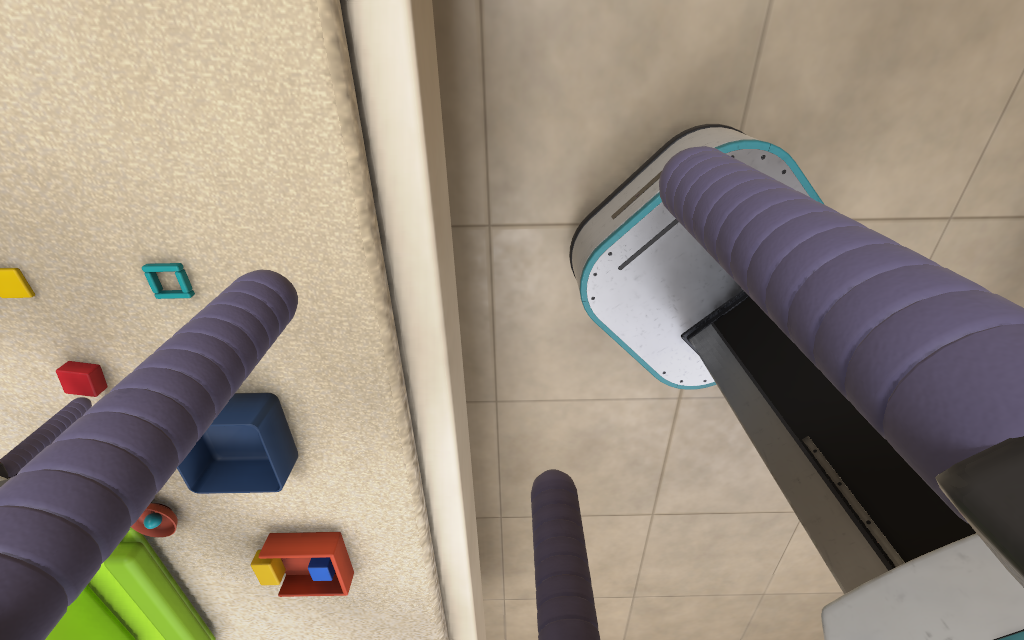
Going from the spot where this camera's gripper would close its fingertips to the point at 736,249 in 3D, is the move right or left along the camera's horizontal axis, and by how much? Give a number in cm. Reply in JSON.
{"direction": "right", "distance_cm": 3.8}

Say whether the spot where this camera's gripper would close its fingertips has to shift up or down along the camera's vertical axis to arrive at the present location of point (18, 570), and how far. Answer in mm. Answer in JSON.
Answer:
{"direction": "down", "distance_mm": 26}

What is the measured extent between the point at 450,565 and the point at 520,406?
2.538ft

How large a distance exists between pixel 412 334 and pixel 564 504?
15.58 inches

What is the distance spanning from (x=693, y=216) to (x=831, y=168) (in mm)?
1326

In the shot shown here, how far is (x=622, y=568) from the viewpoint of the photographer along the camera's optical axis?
2008 mm

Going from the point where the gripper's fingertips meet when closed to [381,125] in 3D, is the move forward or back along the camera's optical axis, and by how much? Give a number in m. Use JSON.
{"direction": "forward", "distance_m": 0.268}

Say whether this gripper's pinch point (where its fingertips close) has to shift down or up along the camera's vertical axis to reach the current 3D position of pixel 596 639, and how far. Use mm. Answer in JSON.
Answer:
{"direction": "down", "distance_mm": 81}

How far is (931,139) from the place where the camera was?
1.09m

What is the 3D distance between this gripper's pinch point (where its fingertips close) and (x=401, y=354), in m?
0.42

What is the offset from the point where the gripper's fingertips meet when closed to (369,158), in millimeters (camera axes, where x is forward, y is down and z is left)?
(284, -153, 129)

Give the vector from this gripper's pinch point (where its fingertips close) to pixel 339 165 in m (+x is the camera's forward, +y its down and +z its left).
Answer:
(0.243, -0.133, 0.141)

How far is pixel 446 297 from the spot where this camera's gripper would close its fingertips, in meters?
0.41

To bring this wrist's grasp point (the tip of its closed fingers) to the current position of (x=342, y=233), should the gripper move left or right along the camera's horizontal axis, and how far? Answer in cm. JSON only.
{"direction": "left", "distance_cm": 15.0}

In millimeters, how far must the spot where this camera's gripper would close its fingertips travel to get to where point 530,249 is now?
1105

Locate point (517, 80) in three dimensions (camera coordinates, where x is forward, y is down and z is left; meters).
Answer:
(1.019, -0.531, -0.012)

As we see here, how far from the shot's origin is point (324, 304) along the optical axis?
452mm

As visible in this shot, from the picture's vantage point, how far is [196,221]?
16.01 inches

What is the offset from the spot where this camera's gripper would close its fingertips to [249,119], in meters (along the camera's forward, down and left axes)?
(0.223, -0.163, 0.205)

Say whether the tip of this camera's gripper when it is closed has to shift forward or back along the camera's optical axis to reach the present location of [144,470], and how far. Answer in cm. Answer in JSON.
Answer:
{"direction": "back", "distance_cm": 6.8}
